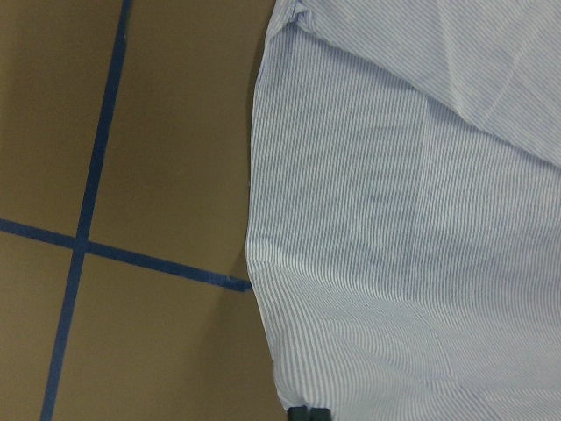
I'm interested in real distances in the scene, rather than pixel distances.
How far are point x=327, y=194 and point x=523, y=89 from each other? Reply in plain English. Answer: They're about 17cm apart.
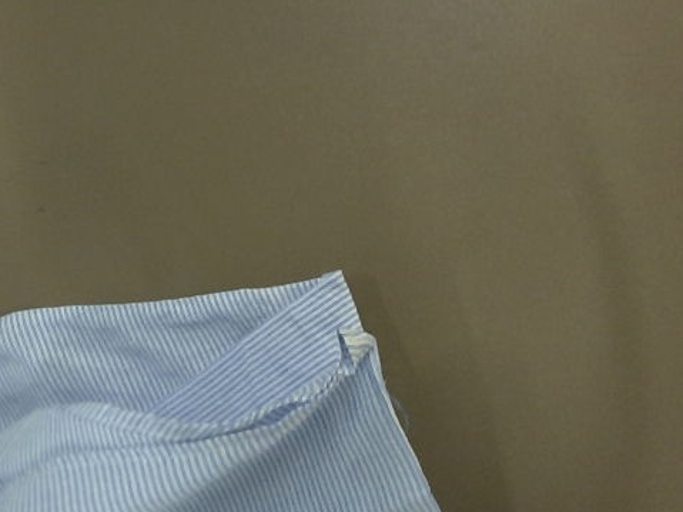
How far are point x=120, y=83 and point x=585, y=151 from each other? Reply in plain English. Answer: They're about 19cm apart.
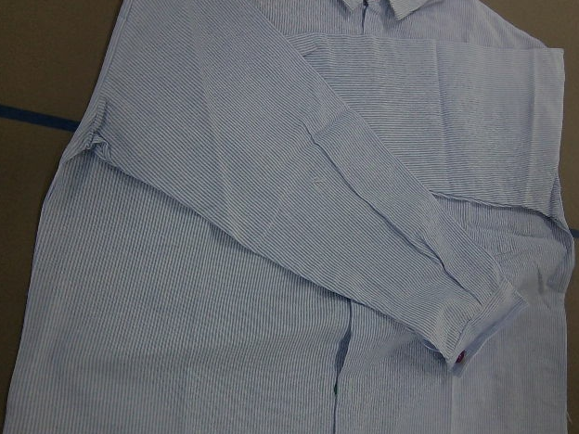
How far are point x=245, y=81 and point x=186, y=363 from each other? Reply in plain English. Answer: They're about 26cm apart.
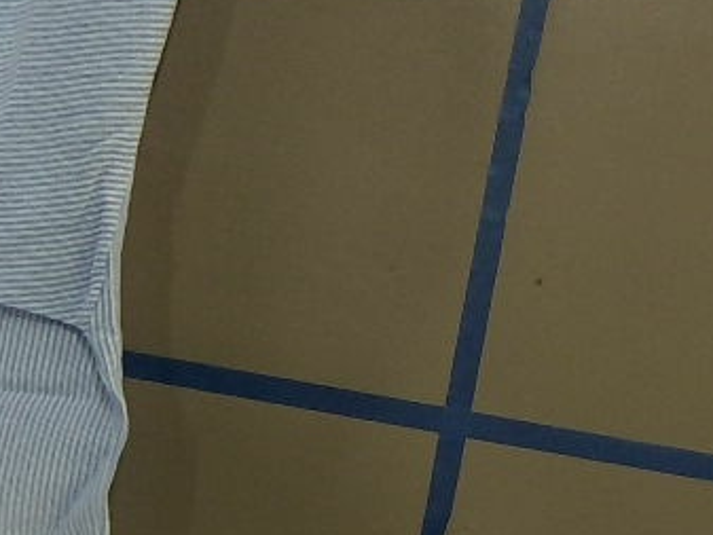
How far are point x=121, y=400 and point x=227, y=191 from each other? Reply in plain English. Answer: They're about 8cm apart.
